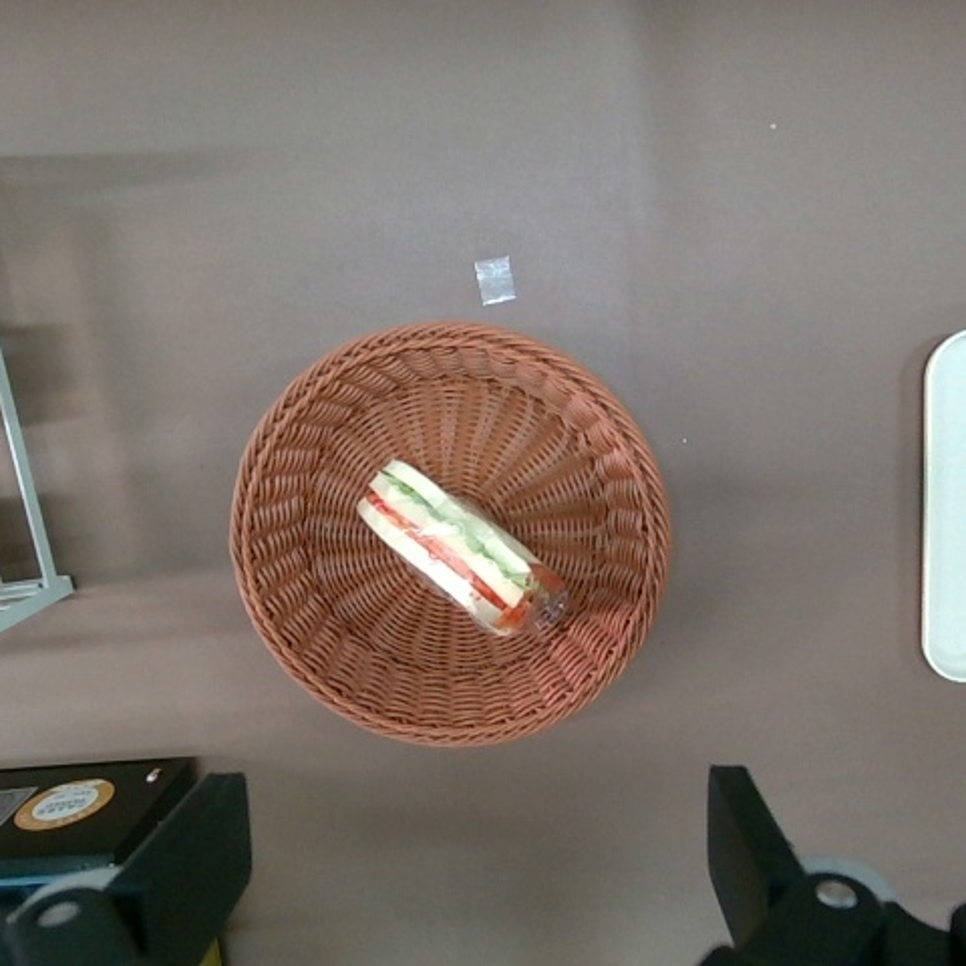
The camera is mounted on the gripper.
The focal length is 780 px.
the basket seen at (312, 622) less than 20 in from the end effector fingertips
Yes.

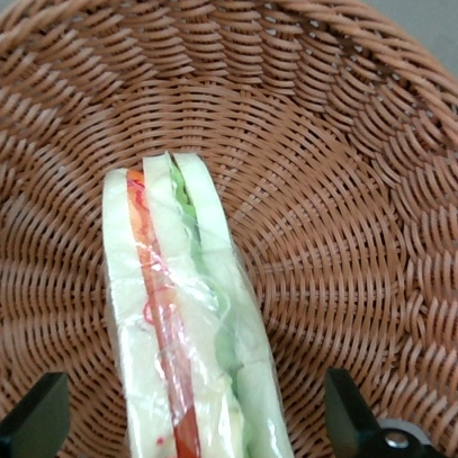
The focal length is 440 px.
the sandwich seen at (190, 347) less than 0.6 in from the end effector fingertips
No.

